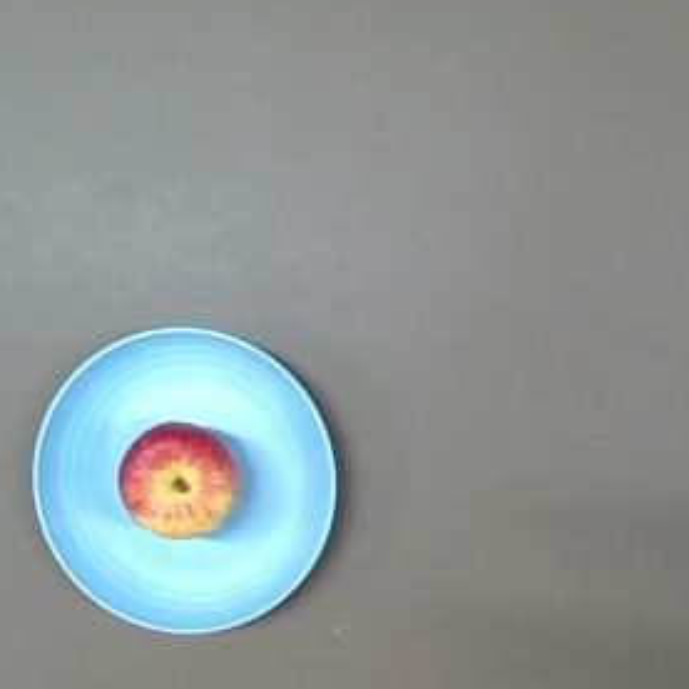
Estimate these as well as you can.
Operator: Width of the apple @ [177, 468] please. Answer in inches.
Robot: 2.7 inches.
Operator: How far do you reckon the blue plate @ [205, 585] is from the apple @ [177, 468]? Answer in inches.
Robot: 4.1 inches.
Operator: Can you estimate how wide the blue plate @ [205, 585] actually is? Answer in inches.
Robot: 7.8 inches.
